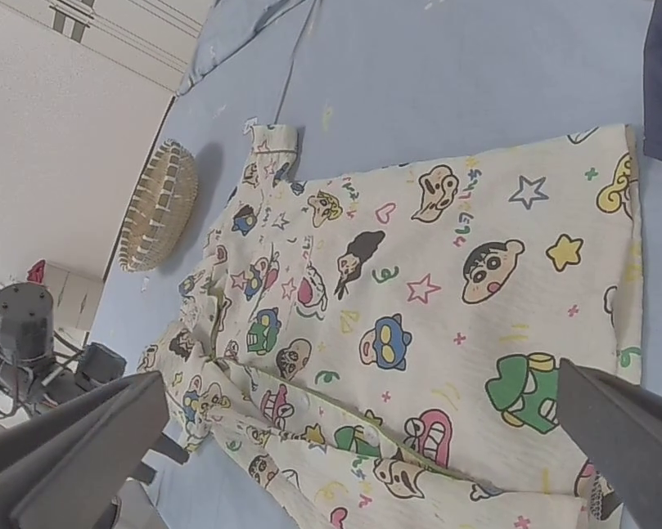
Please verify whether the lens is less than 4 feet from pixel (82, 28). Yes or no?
no
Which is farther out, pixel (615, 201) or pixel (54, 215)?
pixel (54, 215)
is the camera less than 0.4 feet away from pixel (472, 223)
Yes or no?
no
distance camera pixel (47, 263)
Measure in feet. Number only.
9.5
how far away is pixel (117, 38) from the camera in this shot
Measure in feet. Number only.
6.2
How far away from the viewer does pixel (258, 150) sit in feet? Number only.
1.8
